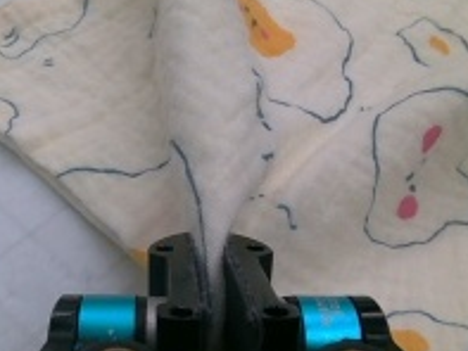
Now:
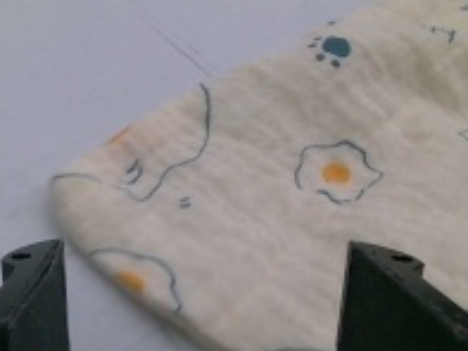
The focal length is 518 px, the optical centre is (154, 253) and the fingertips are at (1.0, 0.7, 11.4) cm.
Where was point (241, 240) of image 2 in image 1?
[90, 92]
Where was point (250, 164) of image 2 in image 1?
[116, 38]
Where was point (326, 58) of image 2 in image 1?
out of view
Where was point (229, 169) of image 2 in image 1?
[96, 41]
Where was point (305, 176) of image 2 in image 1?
[158, 42]
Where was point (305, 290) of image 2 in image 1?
[129, 130]
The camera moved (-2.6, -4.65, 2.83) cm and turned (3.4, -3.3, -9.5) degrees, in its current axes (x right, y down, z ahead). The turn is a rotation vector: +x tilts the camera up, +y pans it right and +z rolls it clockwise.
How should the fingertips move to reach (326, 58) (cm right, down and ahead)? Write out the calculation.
Match in image 1: out of view, so can't triangulate
Depth by eye ~ 20.2 cm
Right of the camera = (x - centre x) * depth / focal length = (326 - 154) * 20.2 / 518 = 6.7 cm
Down from the camera = (y - centre y) * depth / focal length = (58 - 253) * 20.2 / 518 = -7.6 cm
From the fingertips = (right, down, depth) - fingertips = (6.7, -7.6, 20.2) - (1.0, 0.7, 11.4) = (5.7, -8.3, 8.8) cm
Between the fingers? no
